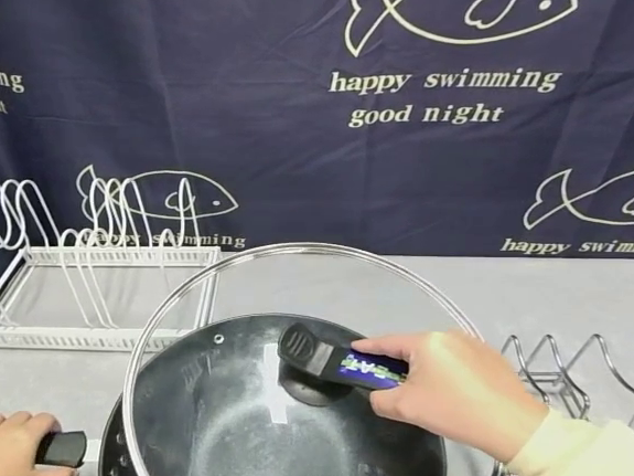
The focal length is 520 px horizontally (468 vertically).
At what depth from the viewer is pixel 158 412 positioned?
643 millimetres

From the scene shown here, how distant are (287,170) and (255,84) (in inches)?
5.50

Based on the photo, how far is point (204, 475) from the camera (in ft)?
1.720

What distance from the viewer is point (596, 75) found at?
24.40 inches

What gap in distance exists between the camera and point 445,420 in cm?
30.9

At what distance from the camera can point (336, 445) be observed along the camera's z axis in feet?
1.786

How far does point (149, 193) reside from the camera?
0.716 m

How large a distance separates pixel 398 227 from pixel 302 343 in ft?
1.318

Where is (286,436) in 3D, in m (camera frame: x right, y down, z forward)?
(-0.033, 0.232, 0.555)

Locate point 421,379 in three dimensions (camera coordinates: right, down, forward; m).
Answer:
(0.062, 0.095, 0.327)

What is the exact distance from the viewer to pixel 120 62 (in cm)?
56.9

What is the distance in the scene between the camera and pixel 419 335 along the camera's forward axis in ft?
1.113

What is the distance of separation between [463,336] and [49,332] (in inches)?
20.59

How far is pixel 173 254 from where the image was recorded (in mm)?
750

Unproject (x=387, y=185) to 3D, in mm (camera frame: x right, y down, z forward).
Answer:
(94, -79, 710)
